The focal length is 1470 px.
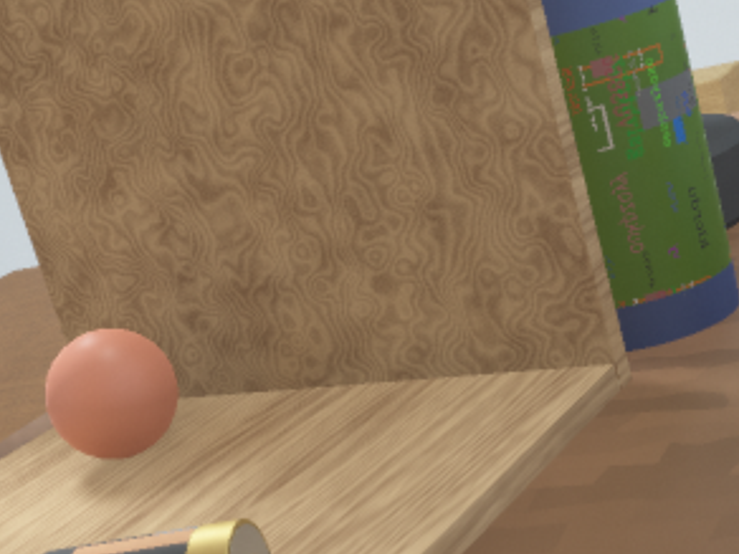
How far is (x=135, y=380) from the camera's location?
46.3 centimetres

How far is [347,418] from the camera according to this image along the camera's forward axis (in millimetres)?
458

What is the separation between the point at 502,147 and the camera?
0.433 meters

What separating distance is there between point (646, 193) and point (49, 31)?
21.0 centimetres

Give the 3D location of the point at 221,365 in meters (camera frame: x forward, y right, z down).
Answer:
(0.520, -0.052, 0.031)

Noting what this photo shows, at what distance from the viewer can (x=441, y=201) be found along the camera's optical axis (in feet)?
1.476

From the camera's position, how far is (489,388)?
448 mm

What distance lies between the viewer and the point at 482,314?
45.6 centimetres

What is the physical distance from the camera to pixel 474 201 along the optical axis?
0.444m

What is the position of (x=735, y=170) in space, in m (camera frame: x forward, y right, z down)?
(0.583, 0.144, -0.042)

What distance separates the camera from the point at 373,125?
17.86 inches

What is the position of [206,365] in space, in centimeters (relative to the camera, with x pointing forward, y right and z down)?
(52.4, -5.8, 3.2)

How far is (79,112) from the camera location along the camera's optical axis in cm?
51.4
